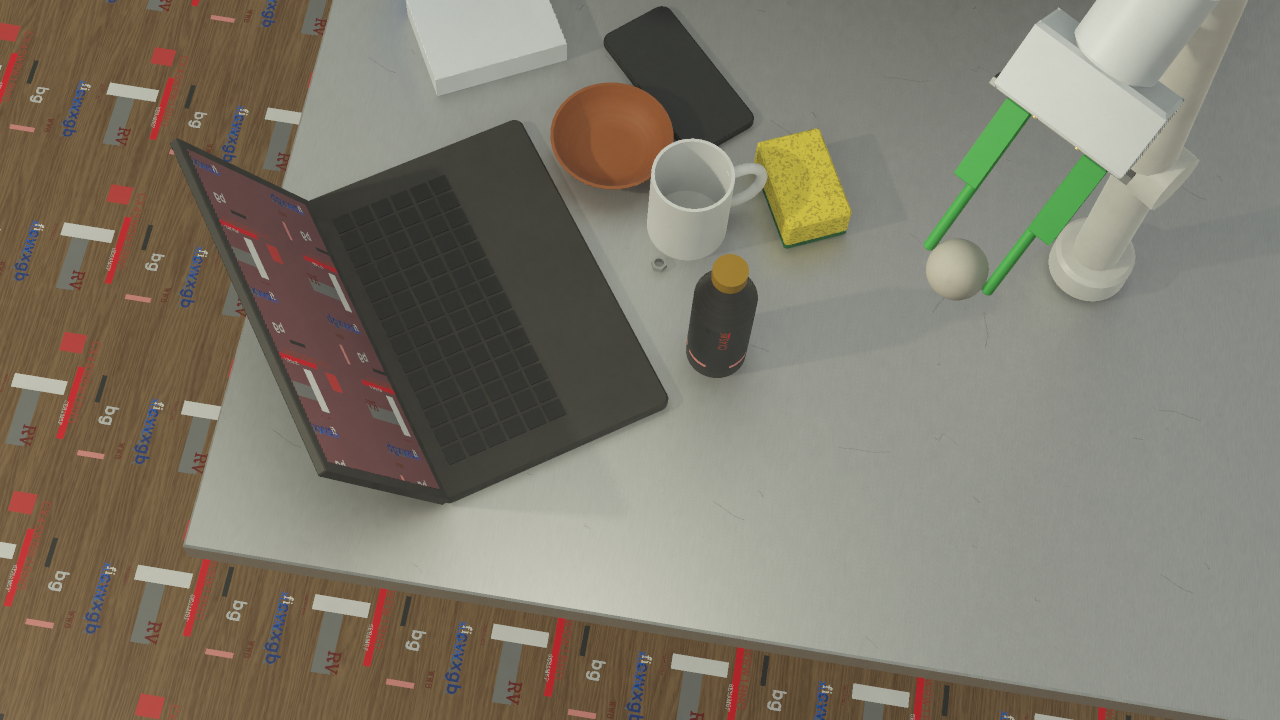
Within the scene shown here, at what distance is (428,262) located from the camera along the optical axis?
165.4 cm

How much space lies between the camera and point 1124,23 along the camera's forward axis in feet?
3.70

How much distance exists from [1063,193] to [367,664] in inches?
49.14

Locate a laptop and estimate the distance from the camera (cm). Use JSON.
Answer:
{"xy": [429, 315], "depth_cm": 163.3}

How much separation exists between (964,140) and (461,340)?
517 mm

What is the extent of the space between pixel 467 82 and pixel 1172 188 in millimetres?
653

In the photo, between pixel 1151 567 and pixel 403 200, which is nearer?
pixel 1151 567

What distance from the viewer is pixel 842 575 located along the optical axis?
1563 millimetres

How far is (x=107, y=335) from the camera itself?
235.4 cm

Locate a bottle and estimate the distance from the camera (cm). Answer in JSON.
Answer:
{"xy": [721, 318], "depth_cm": 152.8}

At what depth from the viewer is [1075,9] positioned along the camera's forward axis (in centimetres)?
180.9

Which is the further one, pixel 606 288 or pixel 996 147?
pixel 606 288

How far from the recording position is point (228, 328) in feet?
7.76

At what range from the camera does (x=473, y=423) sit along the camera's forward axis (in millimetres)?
1593

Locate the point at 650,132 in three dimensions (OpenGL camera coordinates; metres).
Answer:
(0.010, 0.213, -1.721)

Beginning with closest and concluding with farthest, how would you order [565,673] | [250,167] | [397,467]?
[397,467]
[565,673]
[250,167]

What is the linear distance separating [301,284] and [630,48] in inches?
16.51

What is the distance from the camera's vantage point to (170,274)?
2.39 metres

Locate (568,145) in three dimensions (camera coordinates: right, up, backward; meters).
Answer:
(-0.067, 0.200, -1.712)
